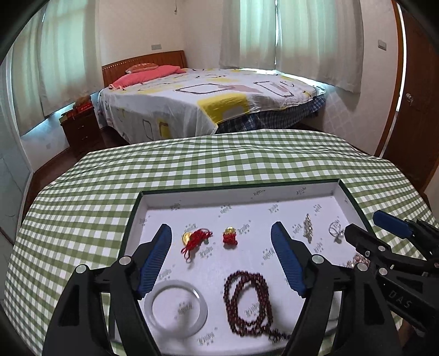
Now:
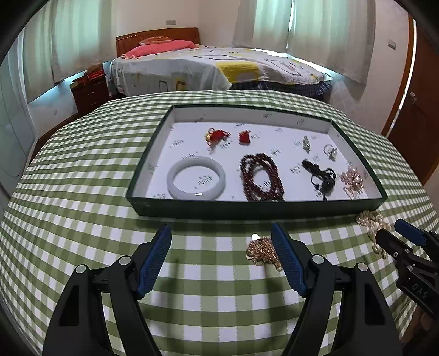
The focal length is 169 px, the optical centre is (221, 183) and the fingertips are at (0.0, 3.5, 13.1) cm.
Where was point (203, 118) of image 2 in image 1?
[180, 204]
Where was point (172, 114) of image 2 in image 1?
[143, 203]
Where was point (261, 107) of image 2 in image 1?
[251, 183]
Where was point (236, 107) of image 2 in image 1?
[219, 189]
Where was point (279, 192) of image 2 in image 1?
[267, 323]
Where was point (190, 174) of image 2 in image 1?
[169, 299]
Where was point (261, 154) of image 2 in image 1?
[249, 273]
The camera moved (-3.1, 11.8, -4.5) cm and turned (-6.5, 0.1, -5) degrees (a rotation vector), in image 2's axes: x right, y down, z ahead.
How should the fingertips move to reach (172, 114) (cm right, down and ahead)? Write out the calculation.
Match in image 1: (143, 203)
Lens distortion: too large to triangulate
Depth ~ 27.9 cm
Right of the camera ~ -8.8 cm
Down from the camera ~ -12.5 cm
Offset = (right, down, depth) - fingertips = (-8.8, -12.5, 27.9) - (0.0, 3.5, 13.1) = (-8.8, -16.0, 14.8) cm
Would the fingertips close on that exact spot? no
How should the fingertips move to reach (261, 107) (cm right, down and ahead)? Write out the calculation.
Match in image 1: (251, 183)
Lens distortion: too large to triangulate
Depth ~ 28.2 cm
Right of the camera ~ 7.4 cm
Down from the camera ~ -13.9 cm
Offset = (right, down, depth) - fingertips = (7.4, -13.9, 28.2) - (0.0, 3.5, 13.1) = (7.4, -17.4, 15.1) cm
Would the fingertips close on that exact spot? no
